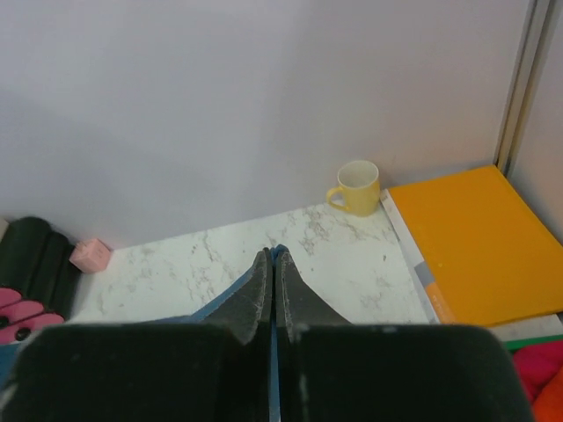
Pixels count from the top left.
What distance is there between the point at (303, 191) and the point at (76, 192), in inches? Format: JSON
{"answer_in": 19.6}
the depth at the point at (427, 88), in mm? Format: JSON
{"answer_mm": 594}
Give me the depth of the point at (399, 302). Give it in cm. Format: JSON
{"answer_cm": 59.8}
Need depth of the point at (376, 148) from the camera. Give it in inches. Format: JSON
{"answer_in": 27.0}
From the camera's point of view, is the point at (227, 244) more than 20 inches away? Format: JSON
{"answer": true}
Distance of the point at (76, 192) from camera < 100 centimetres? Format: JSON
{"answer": true}
